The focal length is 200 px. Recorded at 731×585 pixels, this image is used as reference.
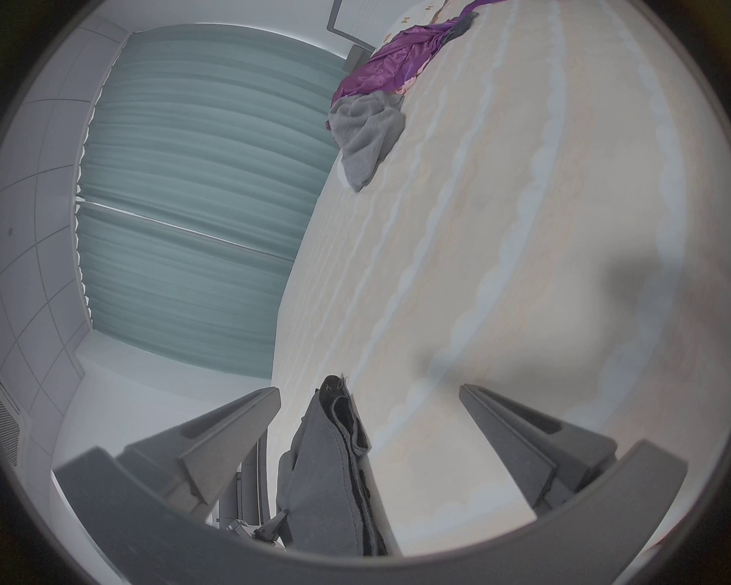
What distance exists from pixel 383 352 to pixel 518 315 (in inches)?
4.49

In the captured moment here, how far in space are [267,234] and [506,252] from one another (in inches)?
66.72

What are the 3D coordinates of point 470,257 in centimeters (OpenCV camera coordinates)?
(6.7, -2.3, 11.6)

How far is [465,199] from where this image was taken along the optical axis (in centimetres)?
12.9

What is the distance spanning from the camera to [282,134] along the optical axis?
1.12m

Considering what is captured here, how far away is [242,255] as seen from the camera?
1.49 meters

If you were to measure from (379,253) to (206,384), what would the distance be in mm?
2618

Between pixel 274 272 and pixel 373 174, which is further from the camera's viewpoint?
pixel 274 272

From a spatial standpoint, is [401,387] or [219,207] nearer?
[401,387]

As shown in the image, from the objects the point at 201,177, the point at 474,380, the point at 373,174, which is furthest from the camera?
the point at 201,177

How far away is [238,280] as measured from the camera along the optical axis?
1583 mm

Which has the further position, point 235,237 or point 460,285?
point 235,237

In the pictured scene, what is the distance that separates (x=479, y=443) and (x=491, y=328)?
0.197ft

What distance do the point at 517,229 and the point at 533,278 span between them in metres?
0.03

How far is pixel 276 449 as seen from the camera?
470 mm

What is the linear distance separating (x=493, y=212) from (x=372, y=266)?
0.14 metres

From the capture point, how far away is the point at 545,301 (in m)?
0.07

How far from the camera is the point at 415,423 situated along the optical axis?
11.6 centimetres

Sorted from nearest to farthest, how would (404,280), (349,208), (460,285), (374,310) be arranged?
(460,285) < (404,280) < (374,310) < (349,208)

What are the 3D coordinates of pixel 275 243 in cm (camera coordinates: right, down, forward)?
(-74.3, -41.4, 153.0)

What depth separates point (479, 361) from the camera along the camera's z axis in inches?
3.66

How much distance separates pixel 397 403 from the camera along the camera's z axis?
0.14 meters

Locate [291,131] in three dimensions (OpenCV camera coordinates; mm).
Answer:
(-537, -1171, 1133)
